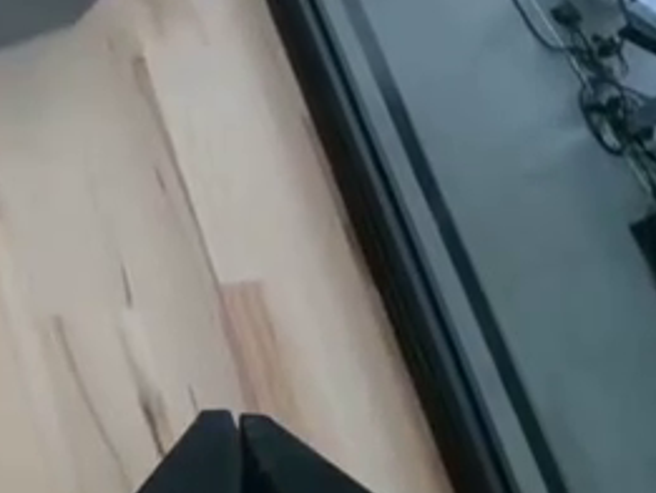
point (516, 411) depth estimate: 202.1 cm
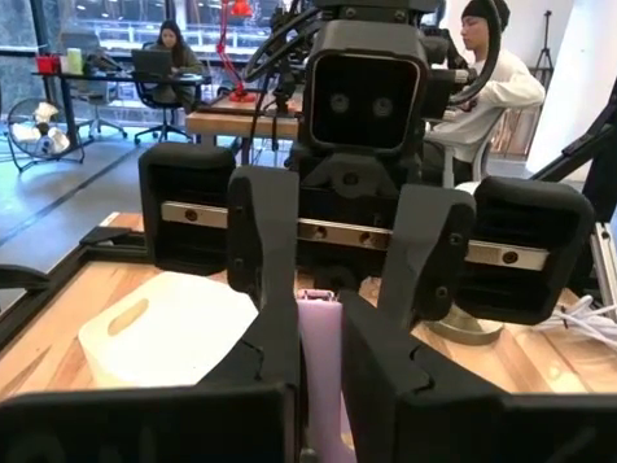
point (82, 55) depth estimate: 364.0 cm
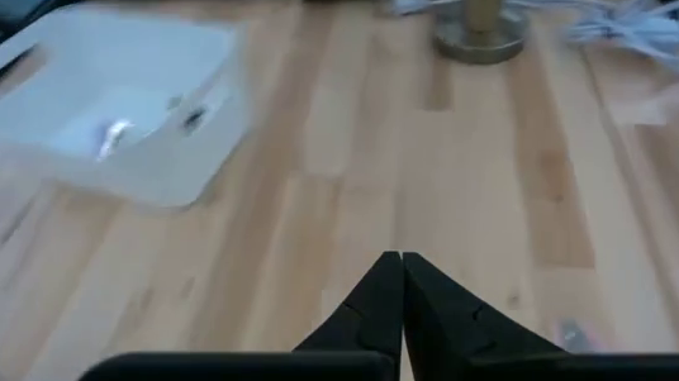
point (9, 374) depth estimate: 26.1 cm
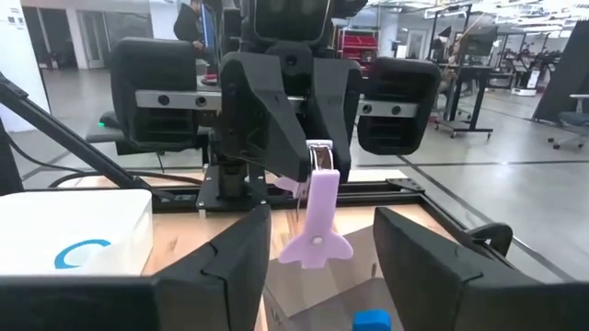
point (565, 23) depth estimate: 479.3 cm
